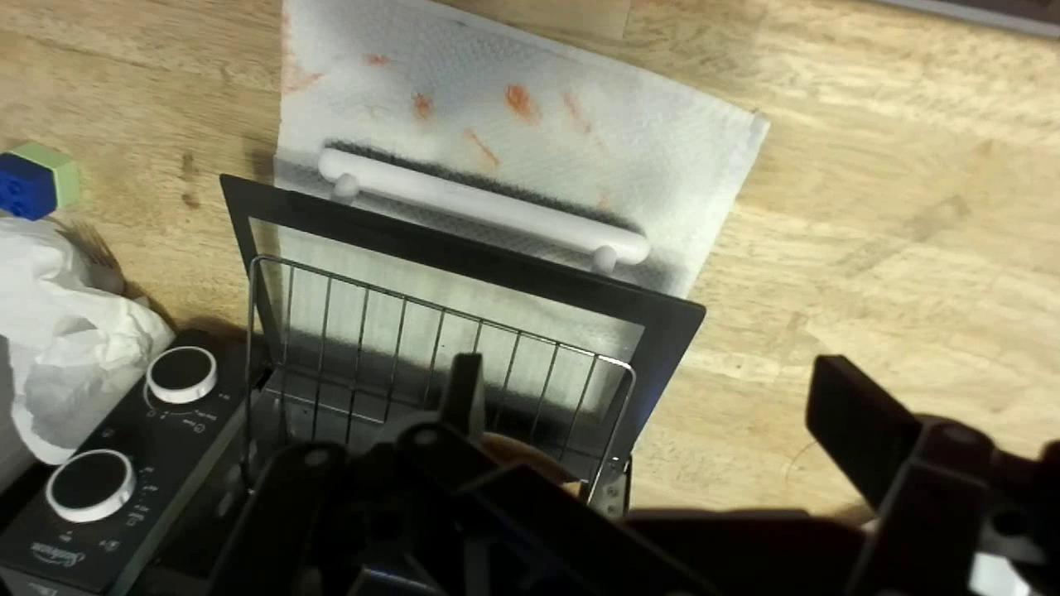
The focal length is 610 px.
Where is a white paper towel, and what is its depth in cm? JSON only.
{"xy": [421, 81], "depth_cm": 34.6}
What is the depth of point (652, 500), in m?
0.535
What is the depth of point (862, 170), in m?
0.330
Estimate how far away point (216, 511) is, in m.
0.428
